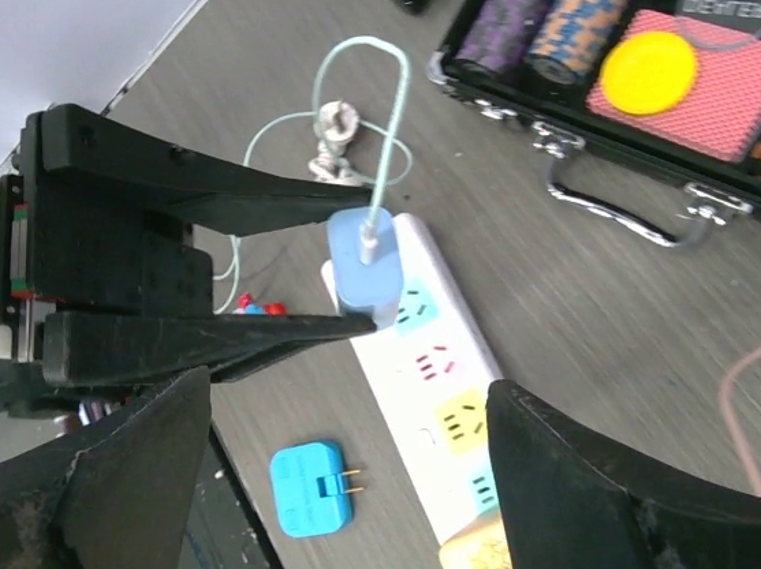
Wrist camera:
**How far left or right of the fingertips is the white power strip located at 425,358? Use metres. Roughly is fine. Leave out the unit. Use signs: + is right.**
0.05

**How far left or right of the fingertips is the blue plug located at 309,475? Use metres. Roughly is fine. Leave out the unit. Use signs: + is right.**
-0.03

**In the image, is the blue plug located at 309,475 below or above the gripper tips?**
below

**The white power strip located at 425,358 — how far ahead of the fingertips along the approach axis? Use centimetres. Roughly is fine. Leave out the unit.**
14

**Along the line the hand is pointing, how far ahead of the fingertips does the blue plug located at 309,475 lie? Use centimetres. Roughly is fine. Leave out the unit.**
10

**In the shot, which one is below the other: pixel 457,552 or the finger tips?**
pixel 457,552

